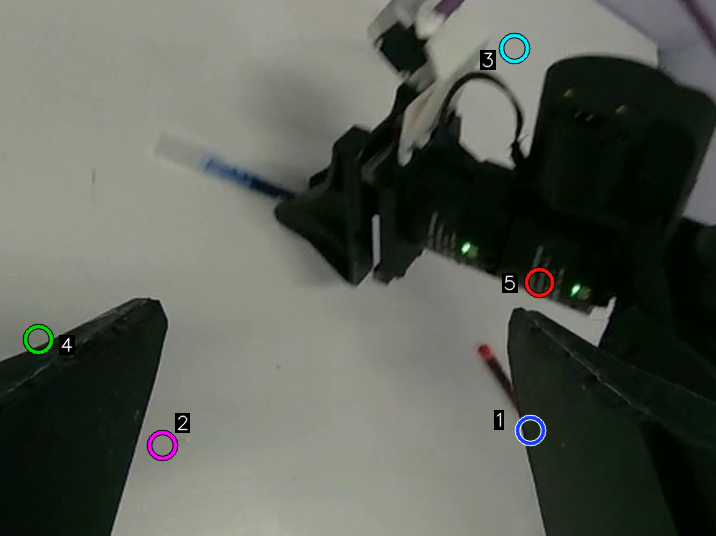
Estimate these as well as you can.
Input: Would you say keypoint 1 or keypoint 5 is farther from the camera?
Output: Keypoint 5
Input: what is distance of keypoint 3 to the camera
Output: Roughly 24.5 inches
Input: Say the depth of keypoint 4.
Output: Roughly 12.7 inches
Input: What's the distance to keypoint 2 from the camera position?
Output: Roughly 14.4 inches
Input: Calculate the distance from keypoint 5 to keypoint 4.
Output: Roughly 9.9 inches
